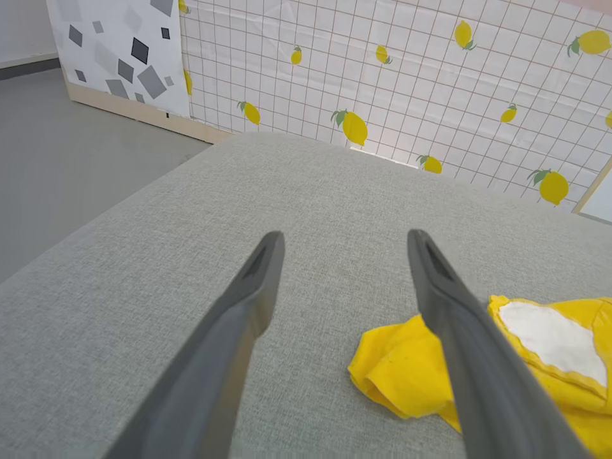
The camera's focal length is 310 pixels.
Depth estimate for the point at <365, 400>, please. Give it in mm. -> 168 mm.
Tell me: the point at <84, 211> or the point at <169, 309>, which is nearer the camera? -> The point at <169, 309>.
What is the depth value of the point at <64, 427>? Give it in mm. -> 154 mm.
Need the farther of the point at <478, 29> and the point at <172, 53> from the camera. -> The point at <172, 53>.
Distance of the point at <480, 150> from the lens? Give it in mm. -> 798 mm.
